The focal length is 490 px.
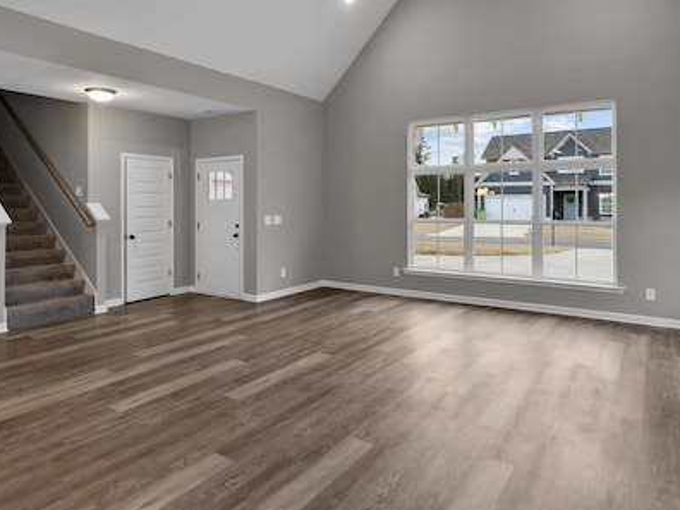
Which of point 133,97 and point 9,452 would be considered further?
point 133,97

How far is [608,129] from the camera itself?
5703 millimetres

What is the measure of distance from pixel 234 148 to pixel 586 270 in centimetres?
481

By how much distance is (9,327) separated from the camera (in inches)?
206

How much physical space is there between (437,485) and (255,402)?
1.41 m

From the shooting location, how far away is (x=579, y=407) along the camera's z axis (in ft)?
11.3

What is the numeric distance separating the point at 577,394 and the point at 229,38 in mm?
4875

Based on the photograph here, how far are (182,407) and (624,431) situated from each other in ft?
9.03

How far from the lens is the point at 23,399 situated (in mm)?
3410

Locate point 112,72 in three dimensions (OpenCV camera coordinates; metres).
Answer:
(-2.29, -1.83, 4.69)

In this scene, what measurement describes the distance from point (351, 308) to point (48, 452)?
4.08m

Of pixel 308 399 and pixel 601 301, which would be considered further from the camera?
pixel 601 301

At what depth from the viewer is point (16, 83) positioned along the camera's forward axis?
16.1 feet

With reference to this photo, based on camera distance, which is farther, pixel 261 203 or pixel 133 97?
pixel 261 203

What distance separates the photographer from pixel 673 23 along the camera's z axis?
5174mm

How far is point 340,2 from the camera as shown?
5.99 meters

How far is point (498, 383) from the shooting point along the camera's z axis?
3837 millimetres

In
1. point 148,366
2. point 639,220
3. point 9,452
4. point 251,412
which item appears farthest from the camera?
point 639,220

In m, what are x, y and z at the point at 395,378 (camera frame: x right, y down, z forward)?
(0.42, 0.94, 3.92)

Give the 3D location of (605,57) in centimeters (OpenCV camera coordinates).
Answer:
(303, -228, 557)

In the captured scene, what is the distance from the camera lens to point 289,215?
7231 mm

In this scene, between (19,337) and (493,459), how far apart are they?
464 cm

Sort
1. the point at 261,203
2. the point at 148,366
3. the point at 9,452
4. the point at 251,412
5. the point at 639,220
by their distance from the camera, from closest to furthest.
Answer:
the point at 9,452, the point at 251,412, the point at 148,366, the point at 639,220, the point at 261,203
